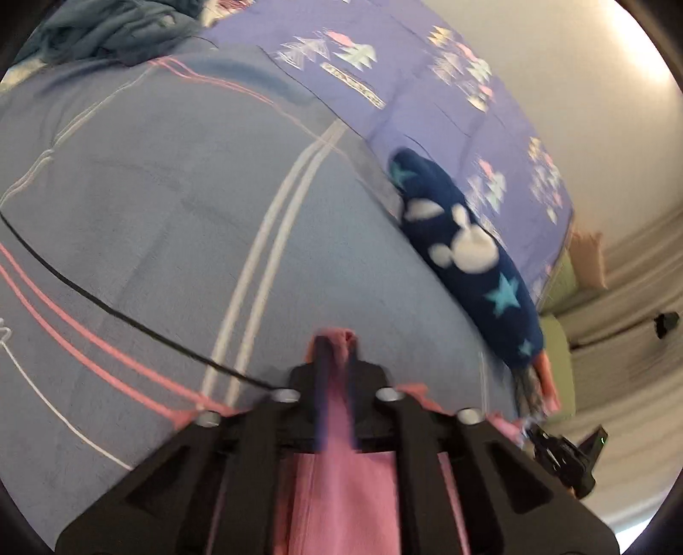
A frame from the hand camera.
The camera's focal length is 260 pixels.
Between point (x=514, y=144) and point (x=516, y=280), the one that comes first in depth is point (x=516, y=280).
The z-distance from the camera to point (x=413, y=291) is 0.260 metres.
As the crow flies, point (x=413, y=291) to point (x=488, y=135) is 0.767 metres.
Between point (x=488, y=135) and point (x=238, y=141), the one that lies farther from the camera is point (x=488, y=135).
The vector from point (x=525, y=320) to point (x=238, y=141) has a length of 0.415 metres.
A string stretched from point (x=514, y=144) to point (x=516, y=280) would measure 0.780 metres.
